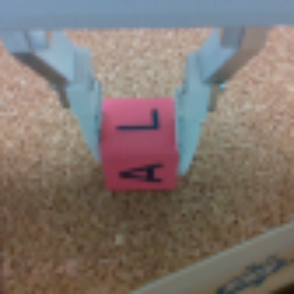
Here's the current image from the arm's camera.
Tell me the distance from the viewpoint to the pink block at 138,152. 16.7 centimeters, roughly.
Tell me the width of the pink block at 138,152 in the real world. 3.2 centimeters
